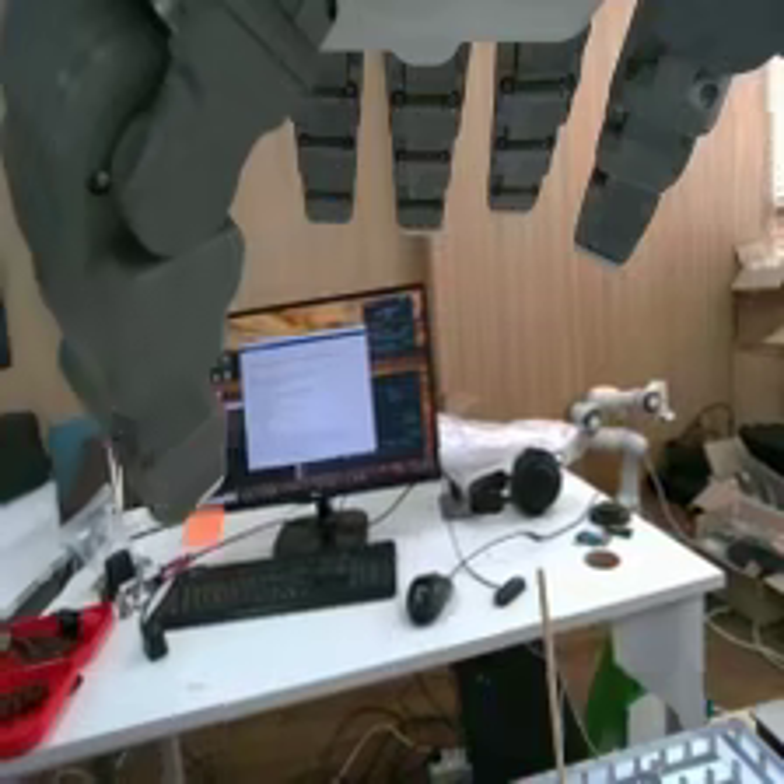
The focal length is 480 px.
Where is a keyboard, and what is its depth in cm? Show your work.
Pixel: (337, 579)
Opposite edges: (163, 602), (392, 570)
Apparent size = √((392 − 163)² + (602 − 570)²) = 231 px
Actual size ≈ 42.4 cm
Distance from the camera = focal length × actual size / apparent size = 480 × 42.4 / 231 = 88.1 cm
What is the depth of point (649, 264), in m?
2.743
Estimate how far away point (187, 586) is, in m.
0.904
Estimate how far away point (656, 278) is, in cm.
276.2
